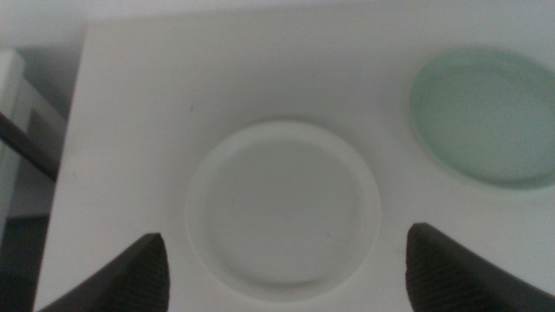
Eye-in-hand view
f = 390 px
In the left-right direction, the pale mint green bowl at (x=482, y=92) is displaced from the claw by twenty-three centimetres to the right.
The forward distance from the fingertips along the tool axis to the pale mint green bowl at (x=482, y=92) is thirty-three centimetres.
